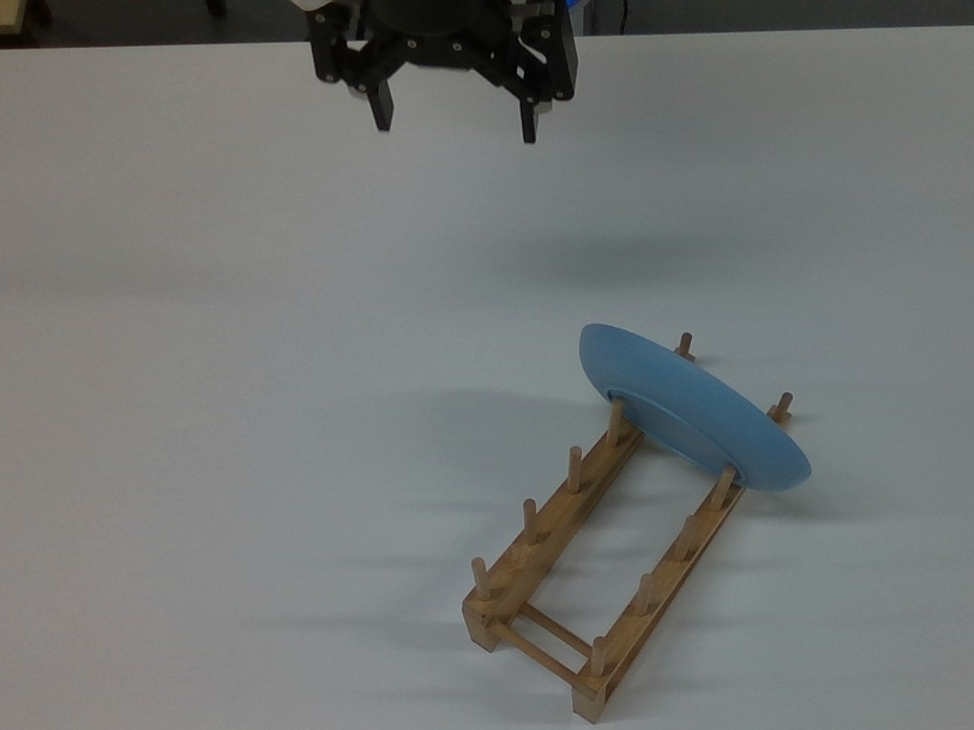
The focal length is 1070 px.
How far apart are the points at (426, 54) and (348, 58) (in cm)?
5.7
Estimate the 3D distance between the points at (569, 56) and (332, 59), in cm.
13.7
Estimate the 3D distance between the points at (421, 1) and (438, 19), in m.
0.014
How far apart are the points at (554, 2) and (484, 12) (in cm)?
4.7
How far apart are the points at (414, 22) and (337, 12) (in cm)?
7.0
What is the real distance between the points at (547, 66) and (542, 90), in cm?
2.7
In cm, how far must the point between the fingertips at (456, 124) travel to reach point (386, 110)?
4.4
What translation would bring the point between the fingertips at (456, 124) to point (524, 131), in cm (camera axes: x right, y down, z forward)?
4.5, 0.9, -1.7
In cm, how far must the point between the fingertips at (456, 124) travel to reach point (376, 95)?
5.6
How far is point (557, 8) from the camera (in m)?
0.587
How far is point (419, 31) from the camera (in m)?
0.556
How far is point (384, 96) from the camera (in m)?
0.664
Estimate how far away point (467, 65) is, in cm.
60.4
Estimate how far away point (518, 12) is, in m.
0.585
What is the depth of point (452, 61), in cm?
61.2
